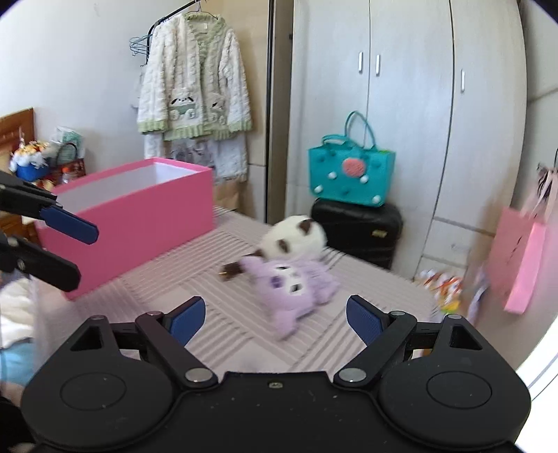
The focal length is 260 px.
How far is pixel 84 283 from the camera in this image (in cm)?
27.4

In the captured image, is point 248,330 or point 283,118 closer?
point 248,330

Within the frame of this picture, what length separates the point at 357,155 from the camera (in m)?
0.850

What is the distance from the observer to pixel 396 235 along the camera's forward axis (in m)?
0.869

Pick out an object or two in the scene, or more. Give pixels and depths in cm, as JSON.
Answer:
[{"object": "pink box", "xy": [140, 223], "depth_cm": 32.5}]

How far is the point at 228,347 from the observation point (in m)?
0.238

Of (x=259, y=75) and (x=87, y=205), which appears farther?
(x=259, y=75)

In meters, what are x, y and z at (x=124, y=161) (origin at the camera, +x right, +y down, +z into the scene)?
(-0.970, -0.519, 1.419)

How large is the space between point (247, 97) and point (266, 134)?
387mm

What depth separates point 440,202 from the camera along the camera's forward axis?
0.911 metres

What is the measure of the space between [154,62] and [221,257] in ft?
3.252

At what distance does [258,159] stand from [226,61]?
0.569m

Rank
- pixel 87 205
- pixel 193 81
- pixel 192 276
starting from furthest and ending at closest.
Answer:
pixel 193 81
pixel 87 205
pixel 192 276

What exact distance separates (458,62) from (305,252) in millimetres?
1014

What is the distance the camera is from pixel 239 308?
288 millimetres

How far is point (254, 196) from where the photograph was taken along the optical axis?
1.503 metres

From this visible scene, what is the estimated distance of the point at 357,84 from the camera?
88.3cm

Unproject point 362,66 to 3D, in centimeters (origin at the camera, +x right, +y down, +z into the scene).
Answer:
(35.6, -71.5, 83.4)
